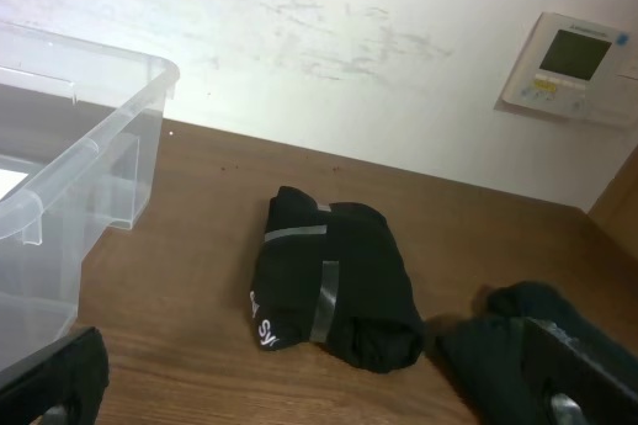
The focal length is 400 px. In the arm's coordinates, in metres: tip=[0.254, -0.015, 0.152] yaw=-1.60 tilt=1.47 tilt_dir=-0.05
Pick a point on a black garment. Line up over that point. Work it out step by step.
Black garment: pixel (377, 328)
Going straight down, the gripper lands: below the image
Offset right in the image ~ 0.089 m
Offset up in the image ~ 0.137 m
Image right, in the arm's axes = (cos(yaw), sin(yaw)) = (cos(-1.60), sin(-1.60)) = (-0.029, -1.000)
Image up, in the arm's axes = (-sin(yaw), cos(yaw)) = (1.000, -0.029)
Move = offset right * image right + offset up * image up = 0.089 * (-0.029, -1.000) + 0.137 * (1.000, -0.029) = (0.134, -0.093) m
Goal = tip + move = (0.254, -0.015) + (0.134, -0.093) = (0.388, -0.108) m
Length of the move = sqrt(0.134**2 + (-0.093)**2) = 0.163 m
Lined up before moving (within 0.02 m)? 0.163 >= 0.02, so no
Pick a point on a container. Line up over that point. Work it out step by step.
Container: pixel (35, 104)
Going straight down, the gripper lands: below the image
Offset right in the image ~ -0.245 m
Offset up in the image ~ 0.321 m
Image right, in the arm's axes = (cos(yaw), sin(yaw)) = (cos(-1.60), sin(-1.60)) = (-0.029, -1.000)
Image up, in the arm's axes = (-sin(yaw), cos(yaw)) = (1.000, -0.029)
Move = offset right * image right + offset up * image up = -0.245 * (-0.029, -1.000) + 0.321 * (1.000, -0.029) = (0.328, 0.236) m
Goal = tip + move = (0.254, -0.015) + (0.328, 0.236) = (0.582, 0.221) m
Length of the move = sqrt(0.328**2 + 0.236**2) = 0.404 m
Lined up before moving (within 0.02 m)? 0.404 >= 0.02, so no
